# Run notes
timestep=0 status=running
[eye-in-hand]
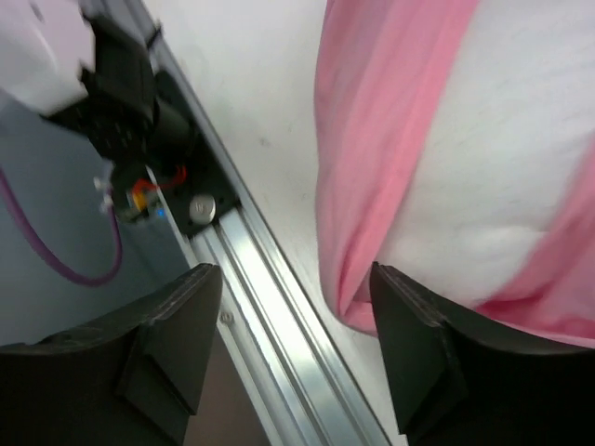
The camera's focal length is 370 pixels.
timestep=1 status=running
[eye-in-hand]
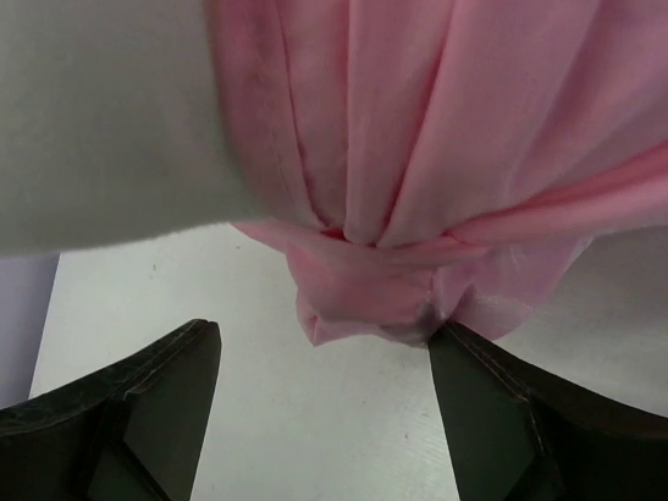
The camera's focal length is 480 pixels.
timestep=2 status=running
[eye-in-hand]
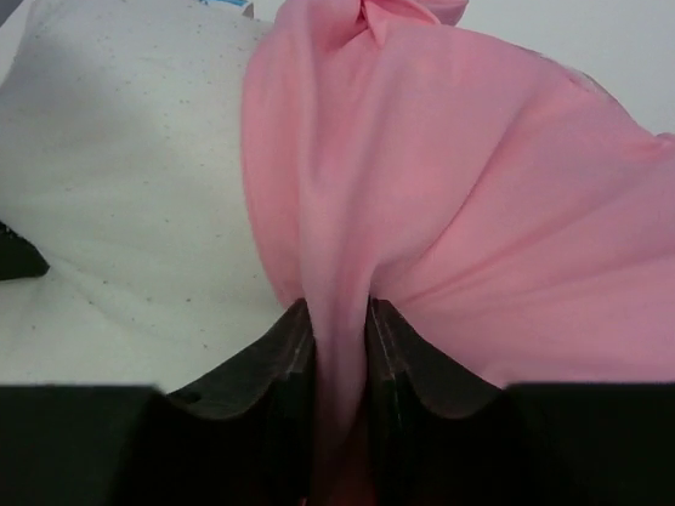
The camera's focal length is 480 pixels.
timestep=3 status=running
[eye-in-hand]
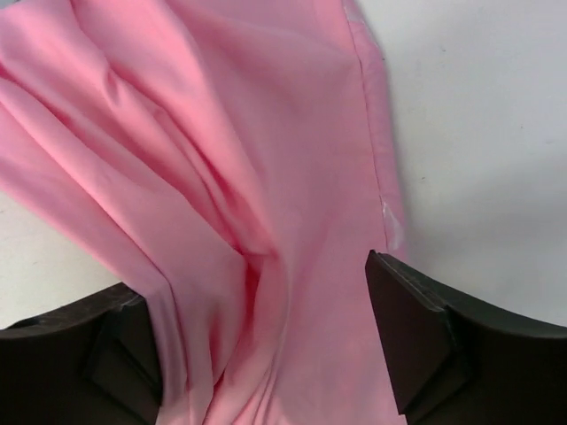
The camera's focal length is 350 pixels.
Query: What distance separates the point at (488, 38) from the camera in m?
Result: The point at (488, 38) sits about 0.252 m away.
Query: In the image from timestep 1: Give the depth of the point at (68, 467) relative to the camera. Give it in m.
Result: Roughly 0.063 m.
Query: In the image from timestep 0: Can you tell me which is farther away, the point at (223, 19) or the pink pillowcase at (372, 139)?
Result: Farther: the point at (223, 19)
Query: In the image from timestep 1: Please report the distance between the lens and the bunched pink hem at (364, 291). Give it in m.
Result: It's about 0.122 m away.
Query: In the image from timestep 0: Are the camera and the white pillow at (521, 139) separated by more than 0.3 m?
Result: nope
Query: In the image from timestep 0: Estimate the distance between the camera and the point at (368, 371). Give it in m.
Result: 0.288 m from the camera.
